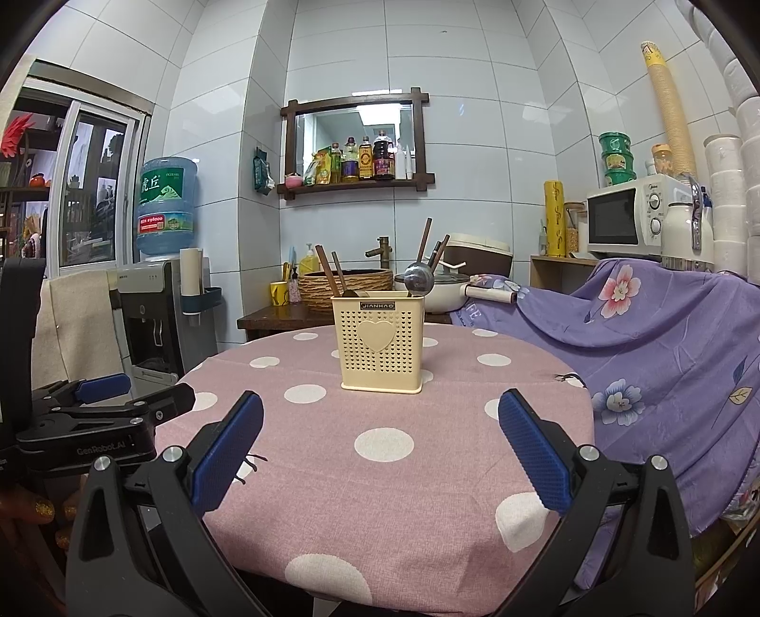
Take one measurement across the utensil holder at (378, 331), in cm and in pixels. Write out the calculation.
Real size ≈ 13.1 cm
Edges: (338, 342), (422, 342)
Size in pixels = 422 − 338 = 84 px
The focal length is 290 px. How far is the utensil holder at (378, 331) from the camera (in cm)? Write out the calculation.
Distance from the camera = focal length × real size ÷ size in pixels = 290 × 13.1 ÷ 84 = 45.2 cm
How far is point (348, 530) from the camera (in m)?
0.192
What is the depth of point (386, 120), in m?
1.287
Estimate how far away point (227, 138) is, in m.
0.963
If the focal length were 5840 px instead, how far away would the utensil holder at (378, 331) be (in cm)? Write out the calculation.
Distance from the camera = focal length × real size ÷ size in pixels = 5840 × 13.1 ÷ 84 = 910.8 cm
